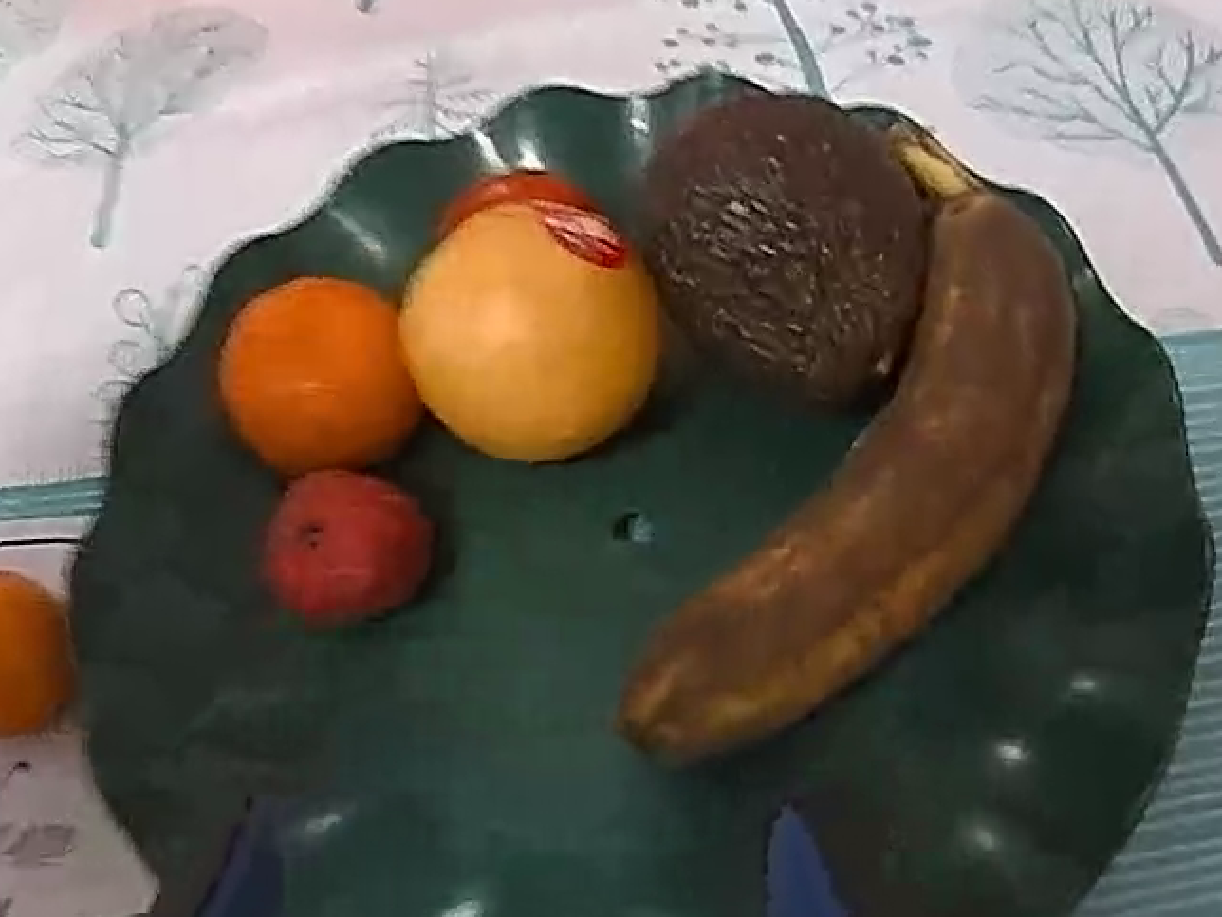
Question: If this picture were rotated 180 degrees, would the brown overripe banana end up to the left or right of the yellow apple?
(A) right
(B) left
Answer: (B)

Question: To avoid crossing, the arm entering from the image's left edge should take which object, the brown overripe banana or the yellow apple?
(A) the yellow apple
(B) the brown overripe banana
Answer: (A)

